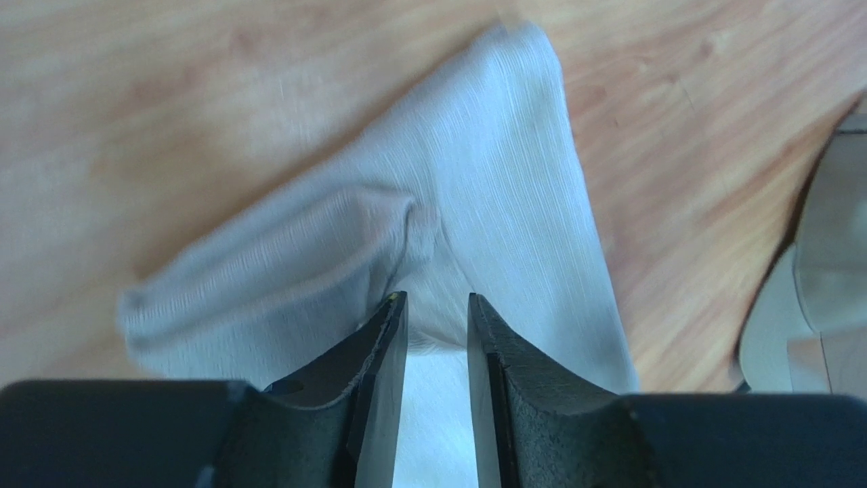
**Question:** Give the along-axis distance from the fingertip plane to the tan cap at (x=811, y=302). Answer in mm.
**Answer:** 129

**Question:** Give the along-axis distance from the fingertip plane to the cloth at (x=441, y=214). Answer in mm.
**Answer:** 32

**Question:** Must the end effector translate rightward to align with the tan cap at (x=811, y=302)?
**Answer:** Yes

